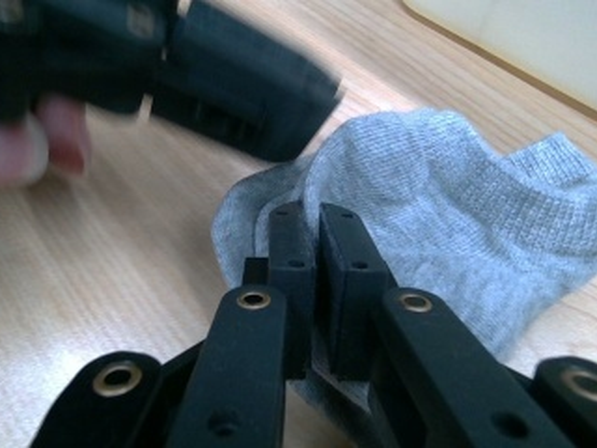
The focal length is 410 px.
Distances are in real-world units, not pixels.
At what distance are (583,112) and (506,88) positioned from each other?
1.11 inches

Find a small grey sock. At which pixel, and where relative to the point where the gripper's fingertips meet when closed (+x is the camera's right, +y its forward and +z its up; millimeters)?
(482, 224), offset (40, -15, 6)

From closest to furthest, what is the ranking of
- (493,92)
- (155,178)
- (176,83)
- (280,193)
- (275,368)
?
(275,368)
(176,83)
(280,193)
(155,178)
(493,92)

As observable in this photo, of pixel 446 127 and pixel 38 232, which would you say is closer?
pixel 446 127

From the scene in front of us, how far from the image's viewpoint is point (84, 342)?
0.107 metres

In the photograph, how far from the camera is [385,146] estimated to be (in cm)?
9.8

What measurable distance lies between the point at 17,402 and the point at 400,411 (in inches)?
3.75

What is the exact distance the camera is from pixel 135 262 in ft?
0.393

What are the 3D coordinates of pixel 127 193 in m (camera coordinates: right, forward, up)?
(-0.057, 0.132, 0.010)

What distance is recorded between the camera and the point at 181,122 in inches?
3.63

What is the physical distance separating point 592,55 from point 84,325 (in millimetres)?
183

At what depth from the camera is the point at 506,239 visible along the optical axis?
94 millimetres

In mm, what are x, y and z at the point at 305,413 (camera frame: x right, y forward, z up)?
(1, 90, -42)

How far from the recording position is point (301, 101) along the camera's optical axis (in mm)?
91

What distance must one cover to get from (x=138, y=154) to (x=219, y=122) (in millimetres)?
61

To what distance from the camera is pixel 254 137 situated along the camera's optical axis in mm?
97

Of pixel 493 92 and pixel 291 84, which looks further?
pixel 493 92

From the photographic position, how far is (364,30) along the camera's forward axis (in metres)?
0.181
